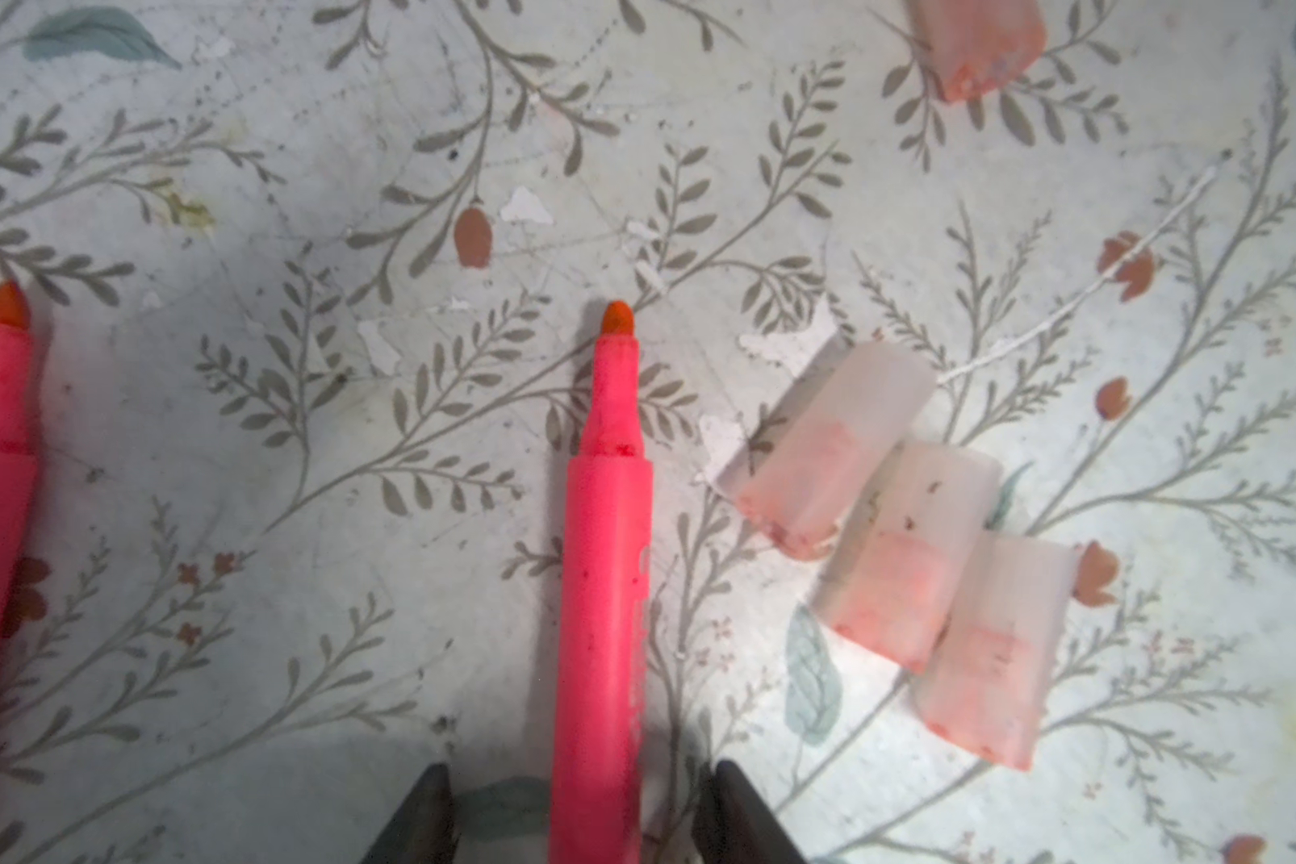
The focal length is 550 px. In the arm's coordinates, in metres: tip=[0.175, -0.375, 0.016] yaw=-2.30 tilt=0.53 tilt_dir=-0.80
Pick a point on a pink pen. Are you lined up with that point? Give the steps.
Pink pen: pixel (596, 835)
Where the gripper would land: (574, 798)
Error right in the picture ≈ 0.003 m
Error up in the picture ≈ 0.000 m
Picture right, in the arm's axes = (cos(yaw), sin(yaw)) = (cos(-2.30), sin(-2.30)) = (-0.666, -0.746)
Picture up, in the arm's axes = (-sin(yaw), cos(yaw)) = (0.746, -0.666)
Move = error right × picture right + error up × picture up = 0.003 × (-0.666, -0.746) + 0.000 × (0.746, -0.666) = (-0.002, -0.002) m
Target = tip + move = (0.175, -0.375) + (-0.002, -0.002) = (0.173, -0.377) m
Length of the move = √((-0.002)² + (-0.002)²) = 0.003 m
Lined up (within 0.02 m)? 0.003 < 0.02, so yes
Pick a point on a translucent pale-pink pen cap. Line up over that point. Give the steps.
Translucent pale-pink pen cap: pixel (984, 683)
Where the gripper would land: (574, 798)
Error right in the picture ≈ 0.069 m
Error up in the picture ≈ 0.019 m
Picture right, in the arm's axes = (cos(yaw), sin(yaw)) = (cos(-2.30), sin(-2.30)) = (-0.666, -0.746)
Picture up, in the arm's axes = (-sin(yaw), cos(yaw)) = (0.746, -0.666)
Move = error right × picture right + error up × picture up = 0.069 × (-0.666, -0.746) + 0.019 × (0.746, -0.666) = (-0.032, -0.064) m
Target = tip + move = (0.175, -0.375) + (-0.032, -0.064) = (0.143, -0.439) m
Length of the move = √((-0.032)² + (-0.064)²) = 0.072 m
Already lined up (within 0.02 m)? 0.072 ≥ 0.02, so no
